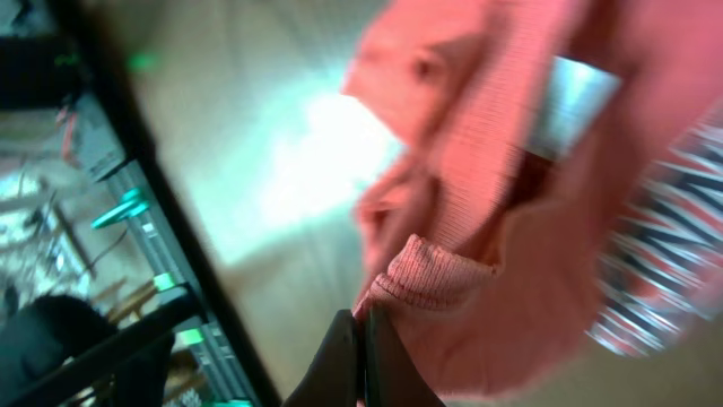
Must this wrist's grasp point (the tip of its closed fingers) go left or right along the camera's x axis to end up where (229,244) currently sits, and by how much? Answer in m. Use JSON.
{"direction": "left", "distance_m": 0.119}

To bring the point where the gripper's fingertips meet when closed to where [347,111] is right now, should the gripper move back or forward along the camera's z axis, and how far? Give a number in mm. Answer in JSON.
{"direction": "forward", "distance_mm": 160}

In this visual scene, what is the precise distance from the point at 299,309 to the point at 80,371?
174mm

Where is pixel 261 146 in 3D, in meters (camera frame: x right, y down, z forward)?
(-0.078, -0.045, 0.294)

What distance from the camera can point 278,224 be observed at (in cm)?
31.0

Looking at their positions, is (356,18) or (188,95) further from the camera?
(188,95)

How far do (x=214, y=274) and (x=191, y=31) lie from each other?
0.22 metres

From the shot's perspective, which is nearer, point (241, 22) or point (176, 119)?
point (241, 22)

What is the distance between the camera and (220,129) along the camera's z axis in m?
0.31

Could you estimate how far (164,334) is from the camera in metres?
0.34

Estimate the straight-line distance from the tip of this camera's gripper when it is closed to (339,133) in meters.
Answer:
0.19

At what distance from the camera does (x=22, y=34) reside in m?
0.33

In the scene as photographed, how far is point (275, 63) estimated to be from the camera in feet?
0.88

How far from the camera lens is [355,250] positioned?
0.28m

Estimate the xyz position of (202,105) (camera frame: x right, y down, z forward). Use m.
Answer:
(-0.131, -0.081, 0.309)

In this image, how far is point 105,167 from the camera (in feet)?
1.12

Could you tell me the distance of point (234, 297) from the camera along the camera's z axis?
361 mm

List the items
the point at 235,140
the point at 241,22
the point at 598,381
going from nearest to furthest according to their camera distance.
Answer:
the point at 598,381, the point at 241,22, the point at 235,140

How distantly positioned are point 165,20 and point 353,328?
32.4 cm

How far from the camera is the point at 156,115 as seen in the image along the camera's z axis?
0.34 m

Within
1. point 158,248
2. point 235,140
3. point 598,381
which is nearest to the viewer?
point 598,381

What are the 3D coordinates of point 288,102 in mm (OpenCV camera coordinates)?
(-52, -74, 273)

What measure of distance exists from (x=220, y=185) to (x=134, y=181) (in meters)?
0.09

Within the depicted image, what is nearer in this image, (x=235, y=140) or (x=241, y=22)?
(x=241, y=22)

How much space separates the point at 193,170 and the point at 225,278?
0.357ft

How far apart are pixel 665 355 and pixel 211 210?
35.0 centimetres

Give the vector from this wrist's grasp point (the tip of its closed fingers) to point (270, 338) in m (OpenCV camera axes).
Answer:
(-0.085, 0.098, 0.260)
